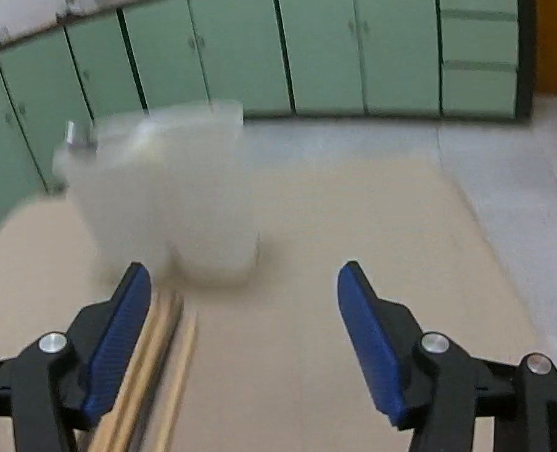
Which sits further from the lens, the spot at pixel (19, 163) or the spot at pixel (315, 411)? Answer: the spot at pixel (19, 163)
how much further back is the spot at pixel (160, 28) compared to the spot at pixel (478, 3)
Use metres. Answer: 0.53 meters
how far away is the spot at pixel (315, 411) from the spot at pixel (132, 51)
Use metres. Answer: 2.19 meters
